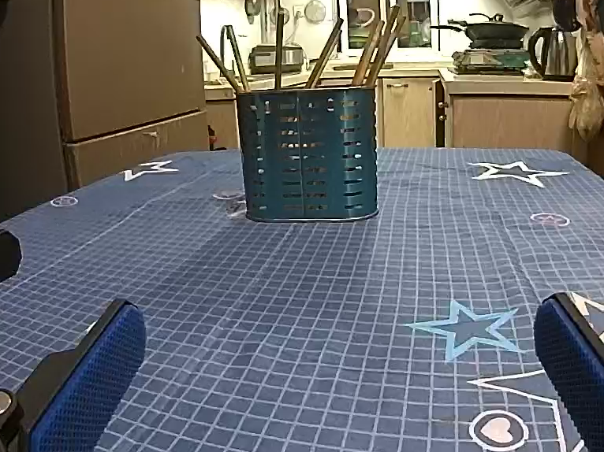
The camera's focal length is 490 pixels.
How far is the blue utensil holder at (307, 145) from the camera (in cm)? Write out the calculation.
Physical span ≈ 14.3 cm
Opposite edges: (242, 156), (376, 152)
Span in the image = √((376 − 242)² + (156 − 152)²) = 134 px
Depth = focal length × physical span / span in the image = 490 × 14.3 / 134 = 52.3 cm
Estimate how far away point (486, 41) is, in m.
2.19
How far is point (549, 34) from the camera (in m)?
1.69
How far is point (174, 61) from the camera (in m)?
1.26
